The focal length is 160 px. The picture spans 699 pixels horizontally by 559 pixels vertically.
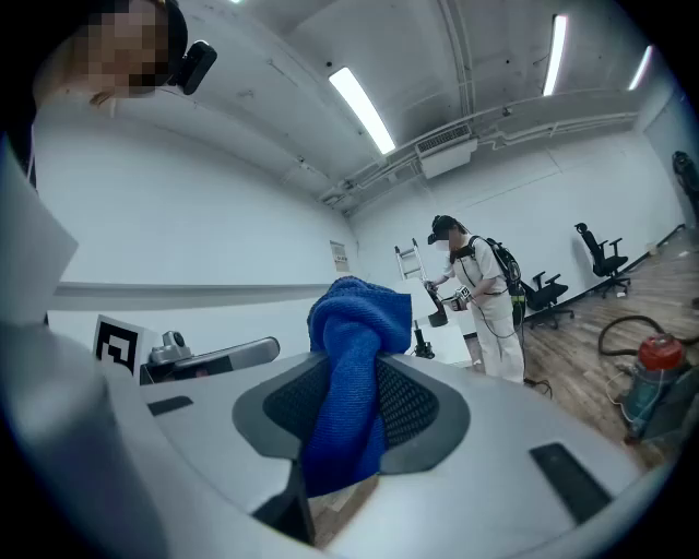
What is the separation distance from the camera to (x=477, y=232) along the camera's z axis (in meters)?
2.35

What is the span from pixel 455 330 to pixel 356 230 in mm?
3045

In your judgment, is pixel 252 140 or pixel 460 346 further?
pixel 252 140

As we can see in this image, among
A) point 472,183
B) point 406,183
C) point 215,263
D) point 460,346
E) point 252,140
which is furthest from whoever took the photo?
point 406,183

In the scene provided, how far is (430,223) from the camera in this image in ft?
9.11

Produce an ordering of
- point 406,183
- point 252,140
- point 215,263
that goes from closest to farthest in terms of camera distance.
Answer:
point 215,263
point 252,140
point 406,183

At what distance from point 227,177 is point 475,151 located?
4.00 meters

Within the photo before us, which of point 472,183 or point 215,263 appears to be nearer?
point 215,263

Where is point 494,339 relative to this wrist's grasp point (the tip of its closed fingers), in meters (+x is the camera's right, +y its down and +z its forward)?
(1.133, 0.459, 0.924)

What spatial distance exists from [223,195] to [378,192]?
280.9cm

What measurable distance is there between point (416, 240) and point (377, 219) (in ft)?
3.10

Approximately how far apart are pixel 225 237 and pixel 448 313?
10.789 feet

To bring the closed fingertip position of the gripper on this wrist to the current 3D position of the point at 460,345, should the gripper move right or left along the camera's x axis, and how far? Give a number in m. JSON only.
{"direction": "right", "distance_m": 0.534}

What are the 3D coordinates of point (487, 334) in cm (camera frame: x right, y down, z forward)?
(109.0, 48.5, 107.7)

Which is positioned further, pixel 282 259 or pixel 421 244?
pixel 421 244

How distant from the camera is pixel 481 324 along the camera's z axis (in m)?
1.12

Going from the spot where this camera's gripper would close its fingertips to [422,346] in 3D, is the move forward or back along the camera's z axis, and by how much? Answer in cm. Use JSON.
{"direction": "forward", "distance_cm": 59.6}

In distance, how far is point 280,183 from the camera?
2.18 metres

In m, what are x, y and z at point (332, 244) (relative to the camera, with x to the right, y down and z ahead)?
(-0.350, -0.539, 2.854)

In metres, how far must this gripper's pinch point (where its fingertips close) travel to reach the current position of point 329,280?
2.38

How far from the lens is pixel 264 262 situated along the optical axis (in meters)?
1.66

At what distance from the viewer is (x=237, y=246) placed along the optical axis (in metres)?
1.44

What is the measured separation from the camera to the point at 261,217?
176.9cm

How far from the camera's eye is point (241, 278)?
1.39m

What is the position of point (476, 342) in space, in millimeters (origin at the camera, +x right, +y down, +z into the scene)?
(1959, 1068, 2150)

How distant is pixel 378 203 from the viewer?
3323mm

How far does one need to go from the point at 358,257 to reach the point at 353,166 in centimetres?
177.5
